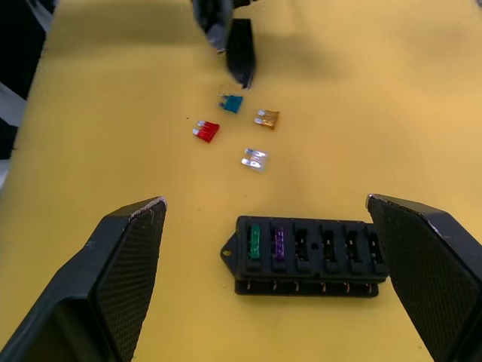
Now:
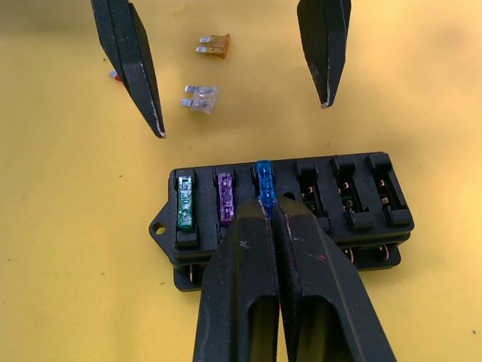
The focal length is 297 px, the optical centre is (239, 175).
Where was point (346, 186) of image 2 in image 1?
[350, 243]
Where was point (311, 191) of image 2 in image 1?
[328, 243]
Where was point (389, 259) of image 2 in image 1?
[371, 292]
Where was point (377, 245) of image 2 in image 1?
[365, 283]
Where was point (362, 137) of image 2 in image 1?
[364, 203]
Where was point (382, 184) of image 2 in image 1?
[373, 244]
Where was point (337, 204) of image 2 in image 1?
[343, 254]
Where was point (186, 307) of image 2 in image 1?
[241, 305]
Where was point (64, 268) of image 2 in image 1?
[162, 269]
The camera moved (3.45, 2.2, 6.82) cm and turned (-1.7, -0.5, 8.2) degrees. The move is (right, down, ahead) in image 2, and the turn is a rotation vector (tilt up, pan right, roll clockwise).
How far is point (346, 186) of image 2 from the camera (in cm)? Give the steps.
In image 1: (350, 243)
Lens distortion: small
Corrected for the turn = (350, 243) rotated by (1.7, 0.5, -8.2) degrees = (360, 217)
Disparity in y = 217 - 186 = 31 px
Pixels from centre = 217 - 175 = 42 px
Depth = (focal length · move down - pixels from centre · move ahead) / disparity = (297 · 2.2 - 42 · 6.82) / 31 = (653.4 - 286.44) / 31 = 366.96 / 31 = 11.8 cm
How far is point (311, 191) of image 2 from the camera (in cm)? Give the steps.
In image 1: (328, 243)
Lens distortion: small
Corrected for the turn = (328, 243) rotated by (1.7, 0.5, -8.2) degrees = (338, 220)
Disparity in y = 220 - 191 = 29 px
Pixels from centre = 220 - 175 = 45 px
Depth = (focal length · move down - pixels from centre · move ahead) / disparity = (297 · 2.2 - 45 · 6.82) / 29 = (653.4 - 306.9) / 29 = 346.5 / 29 = 11.9 cm
